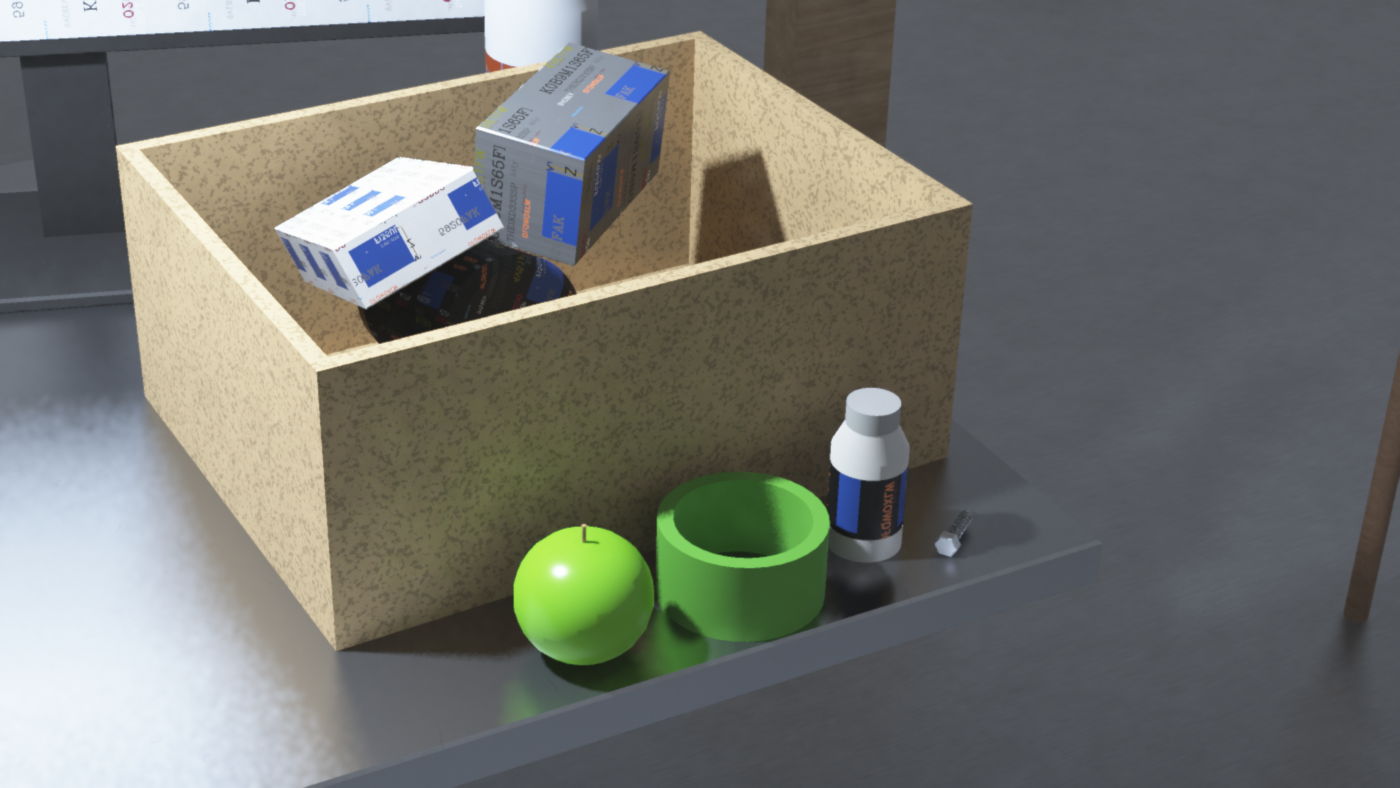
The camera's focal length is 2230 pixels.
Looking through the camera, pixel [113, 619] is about 119 cm away.
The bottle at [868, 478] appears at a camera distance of 123 cm.
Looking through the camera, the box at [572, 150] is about 127 cm away.
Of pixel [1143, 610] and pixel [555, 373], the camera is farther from pixel [1143, 610].
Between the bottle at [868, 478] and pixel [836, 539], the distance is 5 cm.
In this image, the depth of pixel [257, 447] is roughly 121 cm.
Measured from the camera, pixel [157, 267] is 129 cm away.
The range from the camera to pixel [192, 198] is 134 cm.
